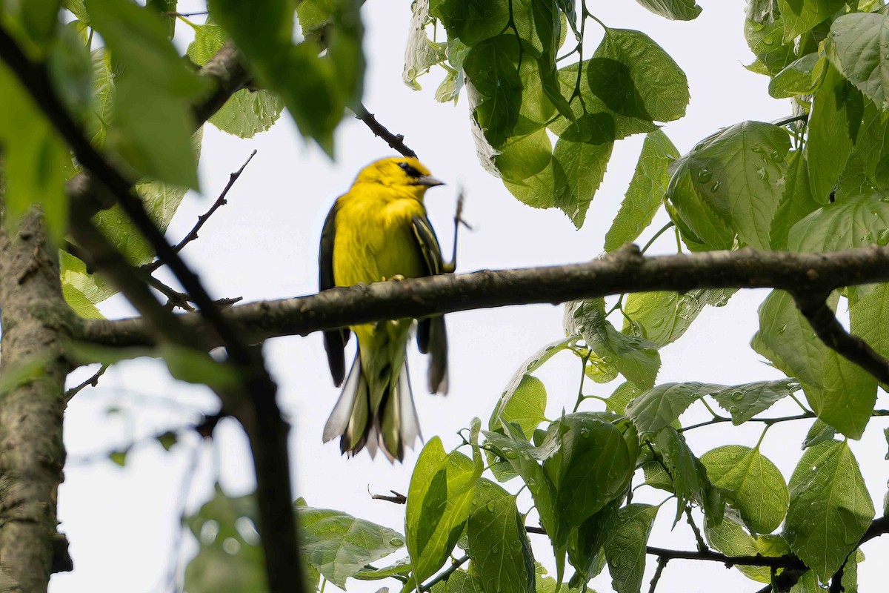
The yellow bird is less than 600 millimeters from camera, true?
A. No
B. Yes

B.

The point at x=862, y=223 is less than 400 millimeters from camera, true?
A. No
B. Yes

B.

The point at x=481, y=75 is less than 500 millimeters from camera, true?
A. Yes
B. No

A.

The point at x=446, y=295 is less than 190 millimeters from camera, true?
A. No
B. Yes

A.

